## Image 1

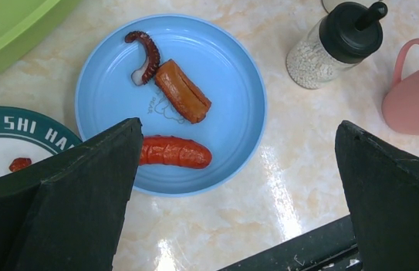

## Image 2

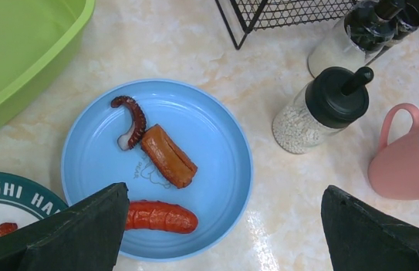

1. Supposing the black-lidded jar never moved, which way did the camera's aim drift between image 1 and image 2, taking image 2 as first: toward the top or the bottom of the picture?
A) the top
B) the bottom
B) the bottom
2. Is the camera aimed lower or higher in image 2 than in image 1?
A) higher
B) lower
A) higher
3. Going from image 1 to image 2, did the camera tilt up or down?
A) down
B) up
B) up
